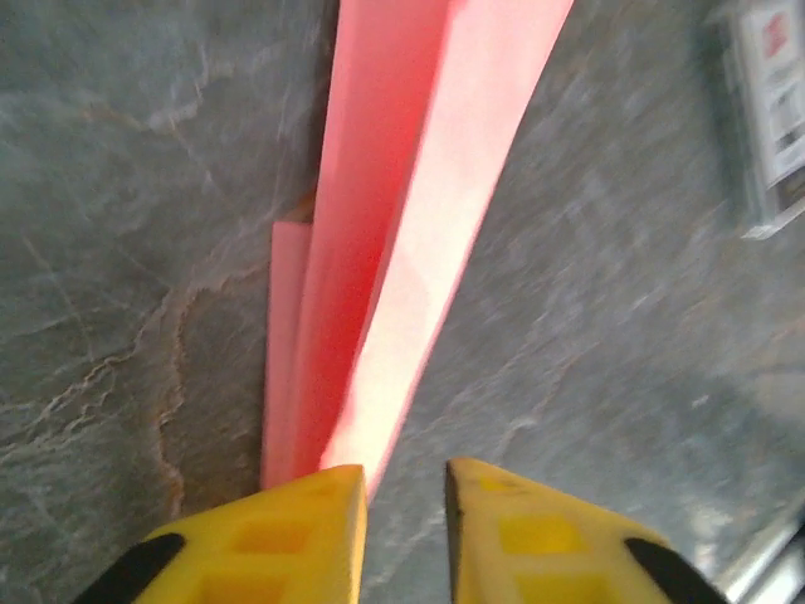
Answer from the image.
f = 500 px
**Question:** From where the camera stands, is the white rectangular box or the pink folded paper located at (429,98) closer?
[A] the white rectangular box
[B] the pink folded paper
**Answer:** [B] the pink folded paper

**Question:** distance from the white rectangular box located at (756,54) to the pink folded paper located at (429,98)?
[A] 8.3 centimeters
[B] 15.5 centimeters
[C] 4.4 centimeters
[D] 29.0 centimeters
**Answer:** [B] 15.5 centimeters

